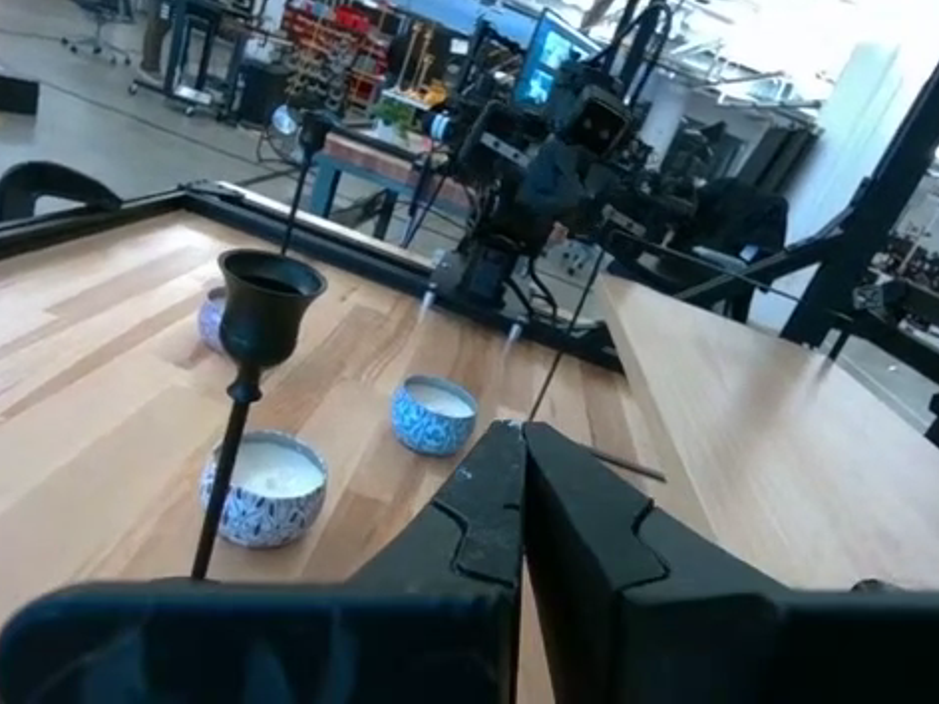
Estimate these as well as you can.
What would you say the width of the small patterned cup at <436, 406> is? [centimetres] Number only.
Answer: 6.1
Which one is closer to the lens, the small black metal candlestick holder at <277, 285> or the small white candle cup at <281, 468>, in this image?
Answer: small black metal candlestick holder
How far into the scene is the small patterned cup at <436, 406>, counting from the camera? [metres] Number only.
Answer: 0.479
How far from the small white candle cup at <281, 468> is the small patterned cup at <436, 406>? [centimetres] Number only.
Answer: 15.5
